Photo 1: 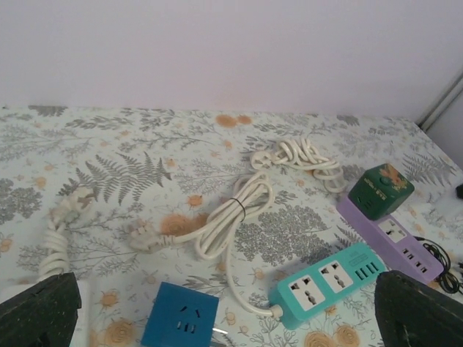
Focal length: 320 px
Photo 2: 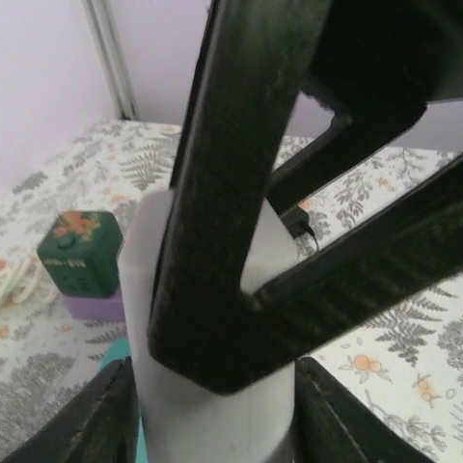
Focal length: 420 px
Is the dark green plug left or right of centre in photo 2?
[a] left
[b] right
a
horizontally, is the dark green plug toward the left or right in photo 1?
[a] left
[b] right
b
